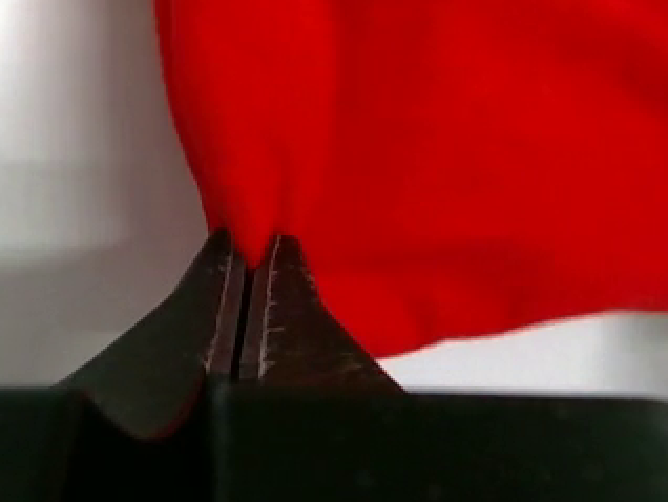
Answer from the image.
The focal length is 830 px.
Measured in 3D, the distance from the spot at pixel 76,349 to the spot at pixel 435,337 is 96 millimetres.
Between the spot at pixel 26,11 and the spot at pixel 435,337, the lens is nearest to the spot at pixel 26,11.
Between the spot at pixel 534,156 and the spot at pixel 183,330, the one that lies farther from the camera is the spot at pixel 534,156.
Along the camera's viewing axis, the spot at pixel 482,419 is 35 millimetres out.
